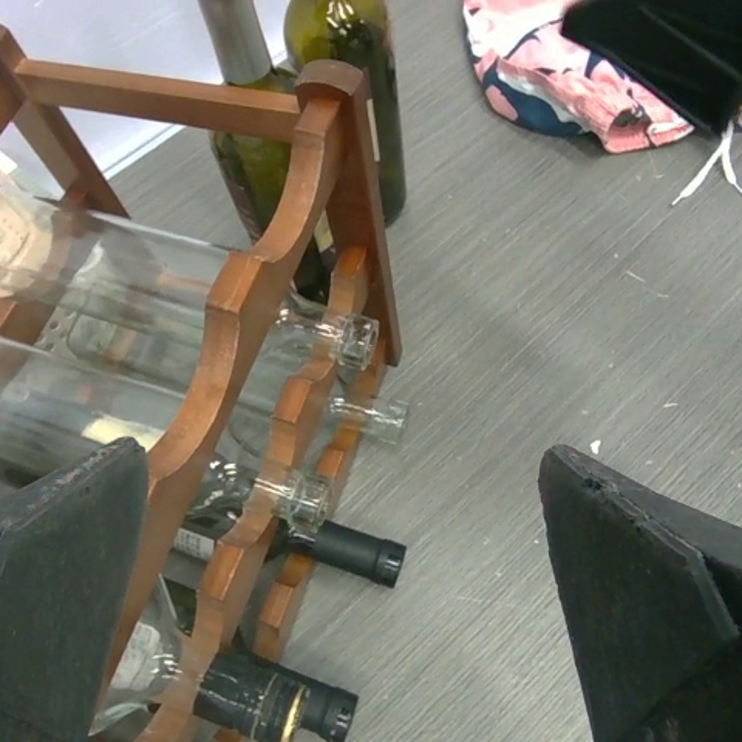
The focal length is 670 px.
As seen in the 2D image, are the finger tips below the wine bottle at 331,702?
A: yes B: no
B
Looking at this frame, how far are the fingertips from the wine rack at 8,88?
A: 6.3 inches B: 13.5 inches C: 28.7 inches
B
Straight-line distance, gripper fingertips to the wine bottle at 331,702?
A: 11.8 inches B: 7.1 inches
A
